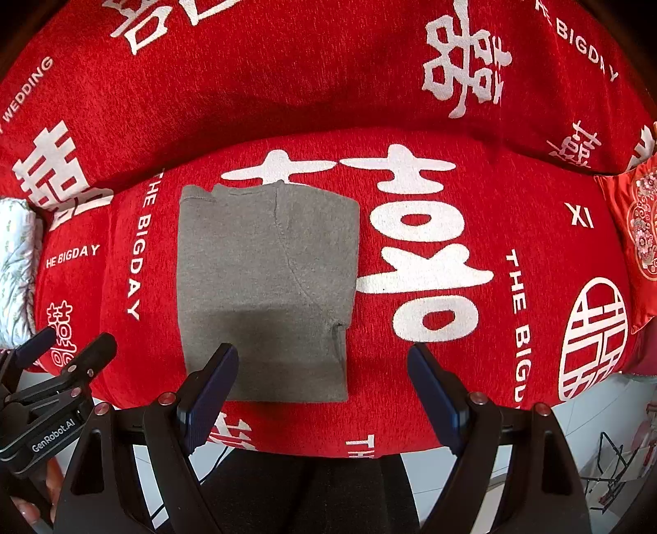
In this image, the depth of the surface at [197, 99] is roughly 26.2 cm.
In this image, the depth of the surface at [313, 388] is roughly 26.5 cm.
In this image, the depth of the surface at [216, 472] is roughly 31.9 cm.
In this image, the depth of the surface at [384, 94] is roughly 27.7 cm.
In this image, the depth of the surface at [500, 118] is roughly 27.8 cm.
